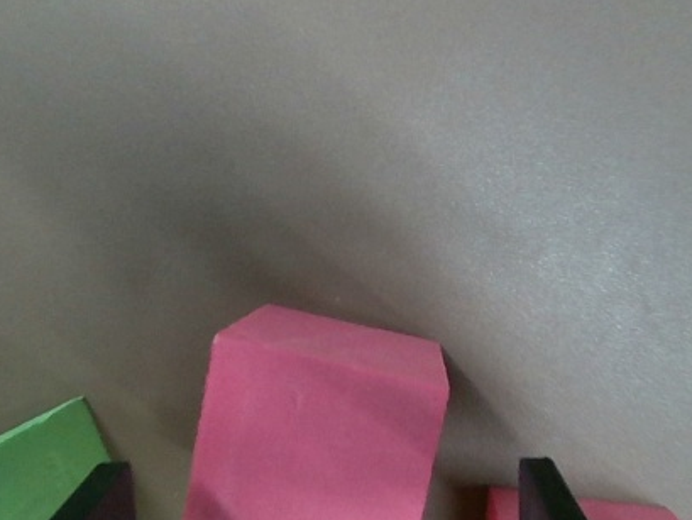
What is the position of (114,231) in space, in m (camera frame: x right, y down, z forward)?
(-0.077, -0.010, 0.221)

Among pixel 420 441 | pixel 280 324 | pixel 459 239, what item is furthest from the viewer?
pixel 459 239

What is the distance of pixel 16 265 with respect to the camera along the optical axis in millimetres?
226

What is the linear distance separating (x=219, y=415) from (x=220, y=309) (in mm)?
66

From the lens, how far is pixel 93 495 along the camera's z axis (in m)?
0.136

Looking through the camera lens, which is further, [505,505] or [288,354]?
[505,505]

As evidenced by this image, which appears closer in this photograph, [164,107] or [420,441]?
[420,441]

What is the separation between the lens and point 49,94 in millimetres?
220

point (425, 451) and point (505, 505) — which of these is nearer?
point (425, 451)

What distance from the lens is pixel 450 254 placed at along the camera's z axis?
0.684 ft

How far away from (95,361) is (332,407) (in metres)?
0.108

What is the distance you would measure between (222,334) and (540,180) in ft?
0.360

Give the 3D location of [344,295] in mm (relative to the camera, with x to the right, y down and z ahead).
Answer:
(0, 11, 214)

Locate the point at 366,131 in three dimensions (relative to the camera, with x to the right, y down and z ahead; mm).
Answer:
(7, -41, 209)

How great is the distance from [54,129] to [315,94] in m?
0.089

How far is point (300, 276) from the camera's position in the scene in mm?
215

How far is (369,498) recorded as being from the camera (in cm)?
15.4

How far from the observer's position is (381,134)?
8.20 inches

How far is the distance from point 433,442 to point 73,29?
0.176 metres

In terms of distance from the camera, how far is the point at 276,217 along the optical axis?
0.703ft

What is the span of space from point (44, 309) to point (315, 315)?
93 millimetres

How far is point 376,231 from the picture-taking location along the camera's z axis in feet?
0.692

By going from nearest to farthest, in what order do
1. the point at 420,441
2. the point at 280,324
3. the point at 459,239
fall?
the point at 420,441 → the point at 280,324 → the point at 459,239
